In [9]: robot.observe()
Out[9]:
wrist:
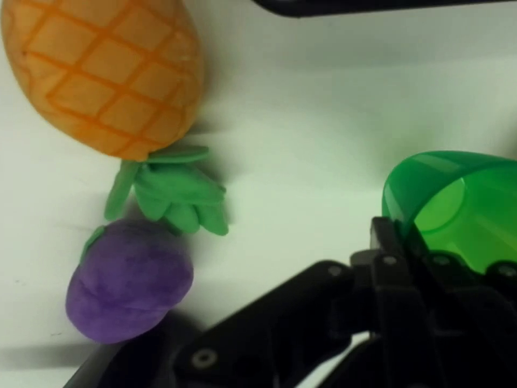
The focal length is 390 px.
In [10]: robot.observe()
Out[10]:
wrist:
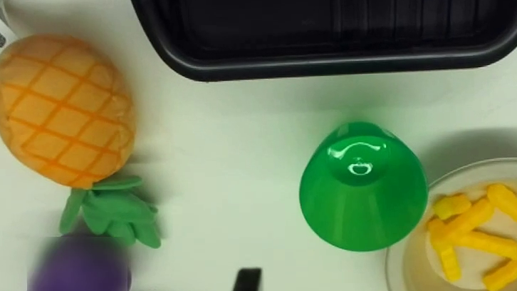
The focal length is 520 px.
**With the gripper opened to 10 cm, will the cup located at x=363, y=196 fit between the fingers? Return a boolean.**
true

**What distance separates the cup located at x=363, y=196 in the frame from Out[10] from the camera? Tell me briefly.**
About 33.4 cm from the camera.

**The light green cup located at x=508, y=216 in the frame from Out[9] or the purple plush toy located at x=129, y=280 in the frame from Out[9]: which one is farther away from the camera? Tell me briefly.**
Farther: the purple plush toy

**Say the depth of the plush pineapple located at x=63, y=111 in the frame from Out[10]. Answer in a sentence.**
That's 31.7 cm.

